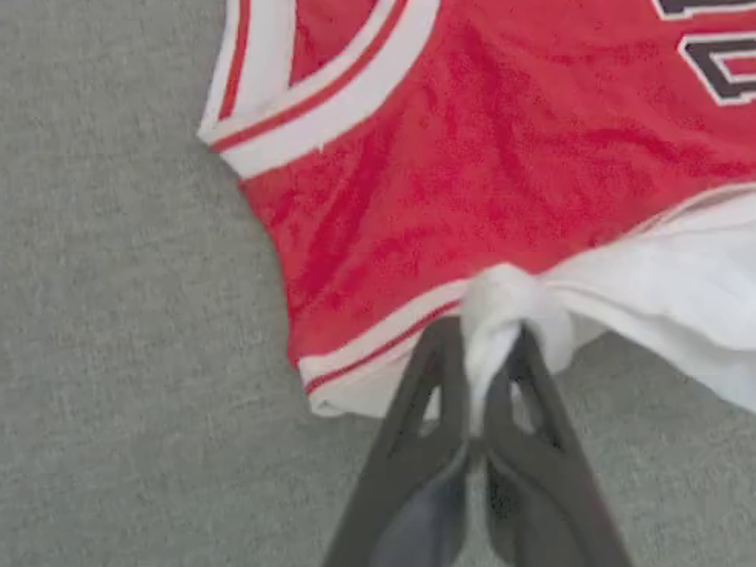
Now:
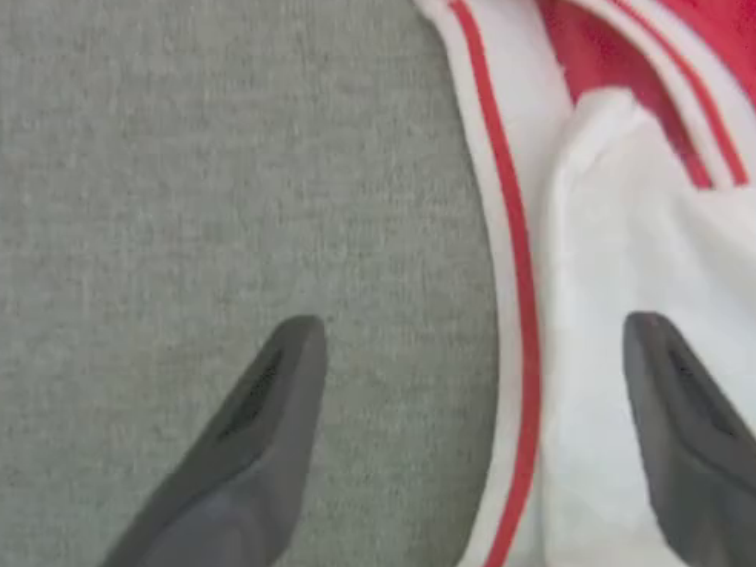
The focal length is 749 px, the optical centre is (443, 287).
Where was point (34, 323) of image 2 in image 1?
[29, 437]
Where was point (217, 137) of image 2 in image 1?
[147, 269]
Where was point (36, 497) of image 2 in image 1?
out of view
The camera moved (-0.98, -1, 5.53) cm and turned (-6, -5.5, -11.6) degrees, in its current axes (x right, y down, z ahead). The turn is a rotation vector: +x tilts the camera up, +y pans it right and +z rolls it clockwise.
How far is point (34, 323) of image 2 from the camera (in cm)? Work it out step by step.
Match in image 1: (29, 437)
Lens distortion: small
Corrected for the turn = (29, 437) rotated by (6, 5.5, 11.6) degrees = (109, 278)
Shift in x = 109 - 34 = 75 px
Pixels from centre = 109 - 443 = -334 px
Depth = (focal length * move right - pixels from centre * move ahead) / shift = (749 * (-0.98) - (-334) * 5.53) / 75 = (-734.02 - (-1847.02)) / 75 = 1113 / 75 = 14.8 cm
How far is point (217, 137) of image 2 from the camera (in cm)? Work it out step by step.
Match in image 1: (147, 269)
Lens distortion: small
Corrected for the turn = (147, 269) rotated by (6, 5.5, 11.6) degrees = (241, 141)
Shift in x = 241 - 217 = 24 px
Pixels from centre = 241 - 443 = -202 px
Depth = (focal length * move right - pixels from centre * move ahead) / shift = (749 * (-0.98) - (-202) * 5.53) / 24 = (-734.02 - (-1117.06)) / 24 = 383.04 / 24 = 16.0 cm
